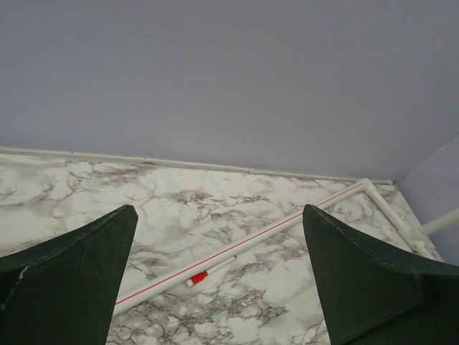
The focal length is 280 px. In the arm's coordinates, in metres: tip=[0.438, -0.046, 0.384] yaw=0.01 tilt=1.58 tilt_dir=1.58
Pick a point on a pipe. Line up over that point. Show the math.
Pipe: at (177, 276)
Going straight down, the gripper lands at: (134, 341)
Offset right in the image ~ 0.048 m
Offset up in the image ~ 0.097 m
Image right, in the arm's axes = (cos(yaw), sin(yaw)) = (cos(0.01), sin(0.01)) = (1.000, 0.010)
Image up, in the arm's axes = (-sin(yaw), cos(yaw)) = (-0.010, 1.000)
Move = offset right * image right + offset up * image up = 0.048 * (1.000, 0.010) + 0.097 * (-0.010, 1.000) = (0.047, 0.097) m
Goal = tip + move = (0.438, -0.046) + (0.047, 0.097) = (0.485, 0.051) m
Length of the move = sqrt(0.047**2 + 0.097**2) = 0.108 m
Lined up before moving (within 0.02 m)? 0.108 >= 0.02, so no
